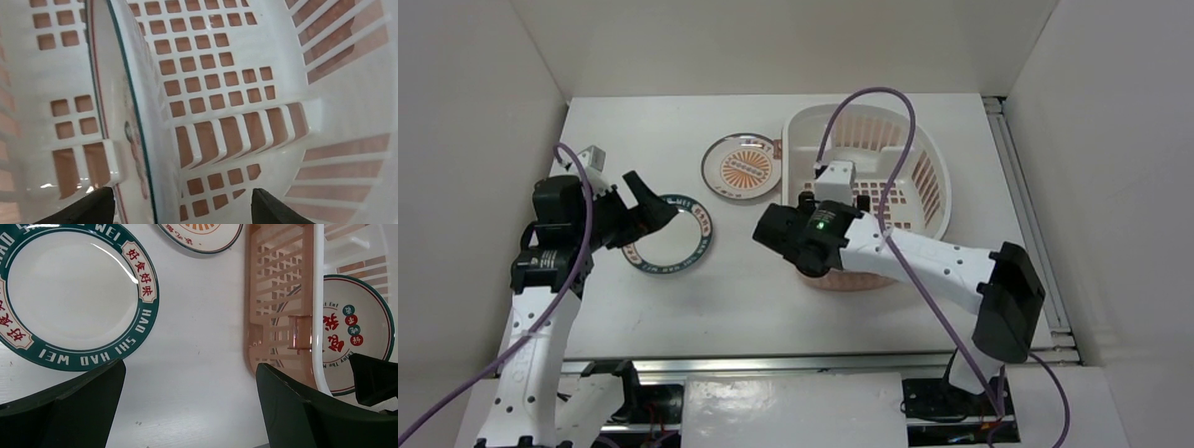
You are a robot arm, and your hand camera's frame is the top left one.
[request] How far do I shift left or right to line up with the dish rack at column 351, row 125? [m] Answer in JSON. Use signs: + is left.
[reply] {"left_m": -0.14}
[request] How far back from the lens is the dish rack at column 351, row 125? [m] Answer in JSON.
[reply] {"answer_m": 0.27}
